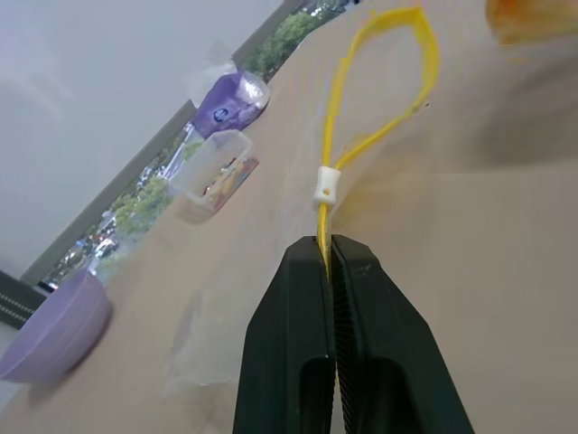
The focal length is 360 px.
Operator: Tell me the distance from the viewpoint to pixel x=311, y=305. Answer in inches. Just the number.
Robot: 2.6
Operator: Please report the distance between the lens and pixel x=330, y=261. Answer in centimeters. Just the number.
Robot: 8.9
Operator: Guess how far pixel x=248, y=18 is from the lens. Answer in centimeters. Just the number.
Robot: 73.5
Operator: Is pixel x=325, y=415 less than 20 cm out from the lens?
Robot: Yes
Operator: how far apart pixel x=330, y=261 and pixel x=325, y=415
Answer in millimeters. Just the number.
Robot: 36
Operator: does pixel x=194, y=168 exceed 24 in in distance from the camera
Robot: No
